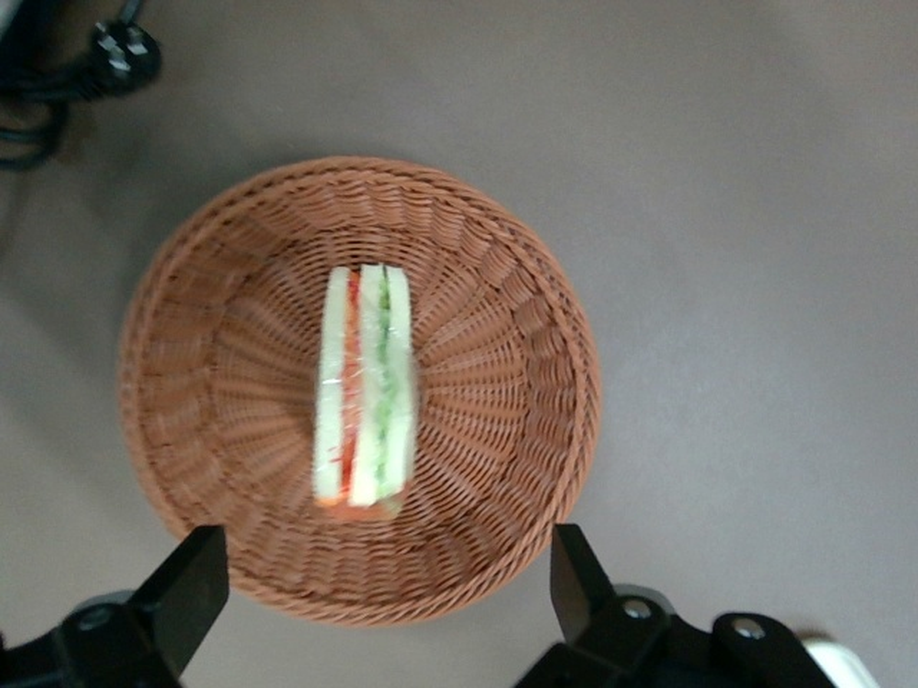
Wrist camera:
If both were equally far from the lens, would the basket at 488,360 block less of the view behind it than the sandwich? No.
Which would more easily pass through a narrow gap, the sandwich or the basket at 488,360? The sandwich.
